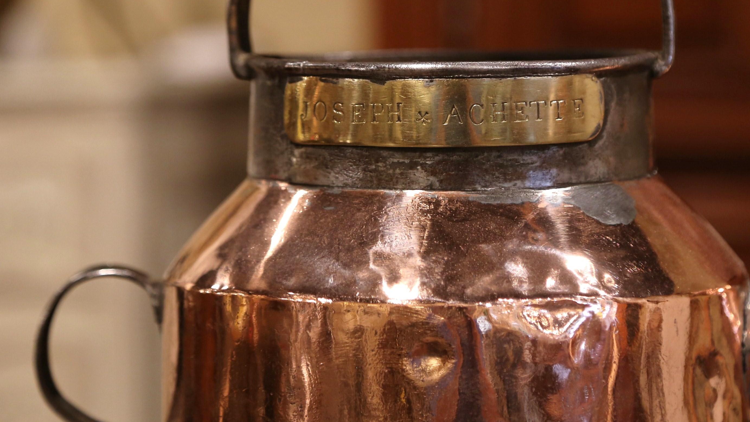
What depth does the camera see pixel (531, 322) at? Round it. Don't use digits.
Thirty-nine centimetres
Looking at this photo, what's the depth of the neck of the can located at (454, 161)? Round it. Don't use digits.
Forty-one centimetres
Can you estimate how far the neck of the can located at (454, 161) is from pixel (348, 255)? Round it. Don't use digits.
Four centimetres
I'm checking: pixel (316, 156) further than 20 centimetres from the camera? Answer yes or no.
Yes
